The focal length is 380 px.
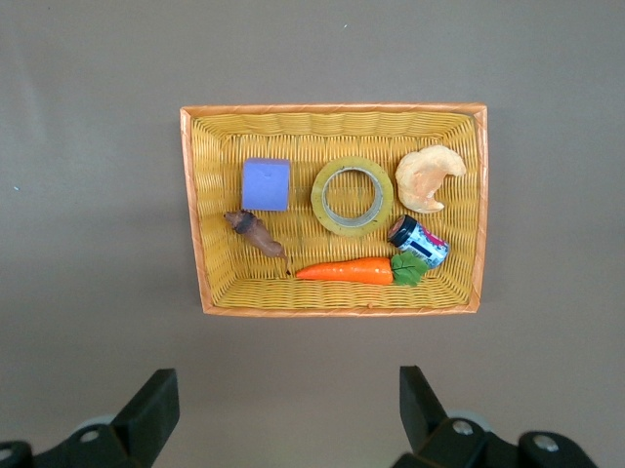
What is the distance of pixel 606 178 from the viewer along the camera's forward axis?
54.6cm

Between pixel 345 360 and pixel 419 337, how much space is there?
0.12 meters

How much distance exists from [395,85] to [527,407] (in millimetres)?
559

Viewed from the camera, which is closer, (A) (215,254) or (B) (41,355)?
(A) (215,254)

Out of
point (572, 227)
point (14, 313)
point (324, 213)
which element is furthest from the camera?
point (14, 313)

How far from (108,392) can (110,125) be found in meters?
0.43

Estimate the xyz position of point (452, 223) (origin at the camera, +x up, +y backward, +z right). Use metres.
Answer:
(0.017, -0.541, 0.197)

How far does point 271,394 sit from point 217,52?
52.9cm

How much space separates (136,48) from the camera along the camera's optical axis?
519 millimetres

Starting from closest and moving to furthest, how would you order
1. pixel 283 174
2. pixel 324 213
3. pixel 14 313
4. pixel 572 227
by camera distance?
pixel 283 174 < pixel 324 213 < pixel 572 227 < pixel 14 313

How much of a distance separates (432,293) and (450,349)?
12.0 centimetres

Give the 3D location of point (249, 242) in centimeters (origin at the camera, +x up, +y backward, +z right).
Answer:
(-0.9, -52.2, -9.0)

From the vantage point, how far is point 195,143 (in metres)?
0.49

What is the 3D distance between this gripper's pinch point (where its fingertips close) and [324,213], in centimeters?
37.2

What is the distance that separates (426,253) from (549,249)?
20.3cm

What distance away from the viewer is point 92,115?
53.8cm

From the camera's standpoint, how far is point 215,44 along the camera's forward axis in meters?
0.52

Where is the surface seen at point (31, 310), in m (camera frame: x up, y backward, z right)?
(-0.120, -0.596, -0.451)

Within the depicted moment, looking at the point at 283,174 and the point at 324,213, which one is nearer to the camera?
the point at 283,174

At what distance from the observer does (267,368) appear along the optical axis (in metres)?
0.61

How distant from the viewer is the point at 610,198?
0.55 metres

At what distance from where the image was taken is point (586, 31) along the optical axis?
507 millimetres

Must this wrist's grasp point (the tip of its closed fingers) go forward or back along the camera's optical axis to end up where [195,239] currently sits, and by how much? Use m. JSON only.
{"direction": "forward", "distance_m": 0.339}

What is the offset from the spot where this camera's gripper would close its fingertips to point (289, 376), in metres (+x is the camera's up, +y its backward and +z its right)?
(-0.170, -0.449, -0.030)

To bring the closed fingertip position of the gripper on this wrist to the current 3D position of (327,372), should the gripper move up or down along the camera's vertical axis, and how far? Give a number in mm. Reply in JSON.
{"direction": "down", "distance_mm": 163}

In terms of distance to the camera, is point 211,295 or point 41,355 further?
point 41,355

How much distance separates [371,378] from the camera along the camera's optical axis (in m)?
0.61
